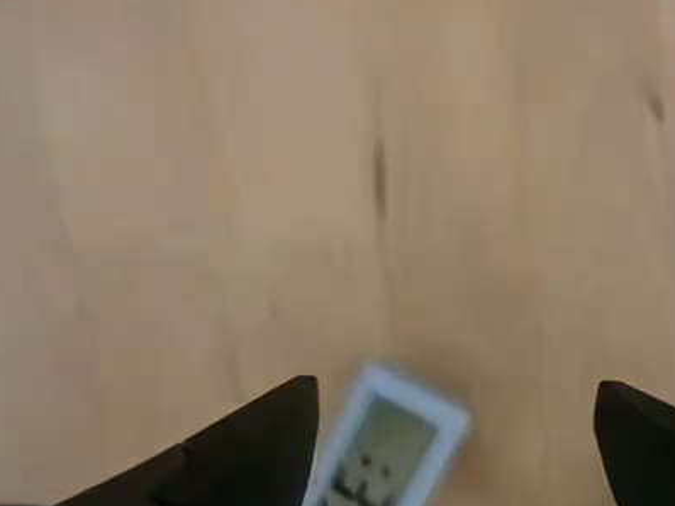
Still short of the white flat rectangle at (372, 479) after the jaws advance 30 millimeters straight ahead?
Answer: yes
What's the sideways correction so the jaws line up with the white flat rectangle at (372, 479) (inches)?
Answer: 0.8 inches left.
